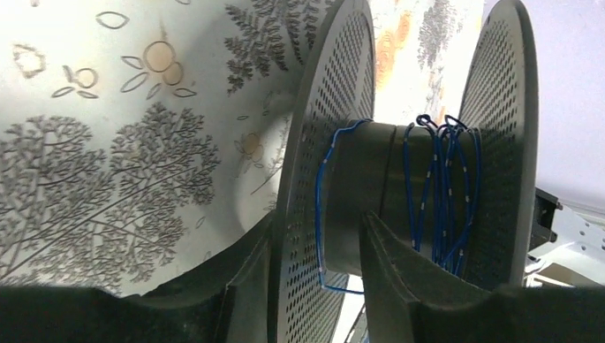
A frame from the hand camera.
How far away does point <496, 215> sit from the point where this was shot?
5.1 inches
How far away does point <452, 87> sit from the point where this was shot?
20.0 inches
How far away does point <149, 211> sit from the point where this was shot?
5.4 inches
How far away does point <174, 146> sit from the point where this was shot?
5.4 inches
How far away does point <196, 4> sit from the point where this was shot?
5.2 inches
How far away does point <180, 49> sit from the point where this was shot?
5.1 inches
